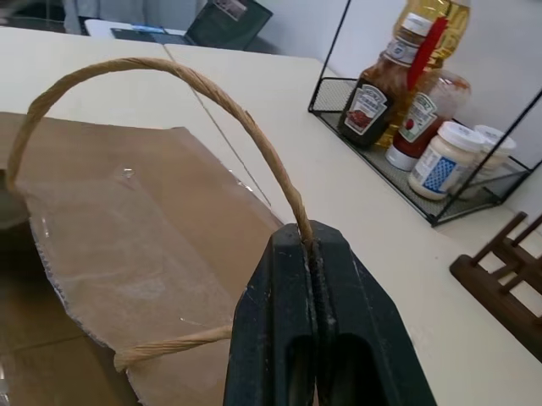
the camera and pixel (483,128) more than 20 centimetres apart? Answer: yes
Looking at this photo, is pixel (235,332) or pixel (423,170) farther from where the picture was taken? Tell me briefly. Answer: In this photo, of pixel (235,332) and pixel (423,170), the more distant one is pixel (423,170).
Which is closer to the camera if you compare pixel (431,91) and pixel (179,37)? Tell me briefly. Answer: Comparing how far pixel (431,91) and pixel (179,37) are from the camera, the nearer is pixel (431,91).
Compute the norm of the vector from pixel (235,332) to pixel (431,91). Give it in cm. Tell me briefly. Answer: Going straight from pixel (235,332) to pixel (431,91) covers 48.4 centimetres.
